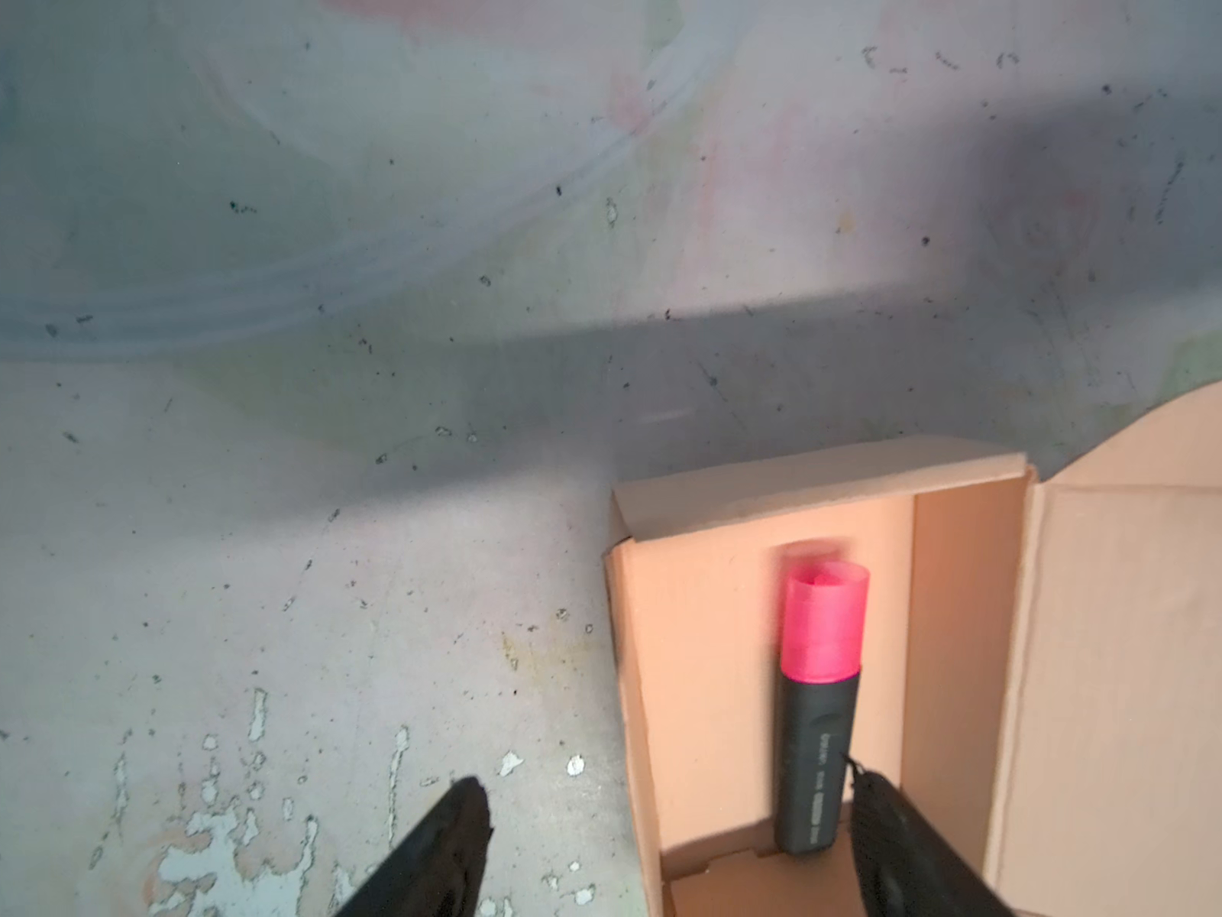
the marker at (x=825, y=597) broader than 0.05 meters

No.

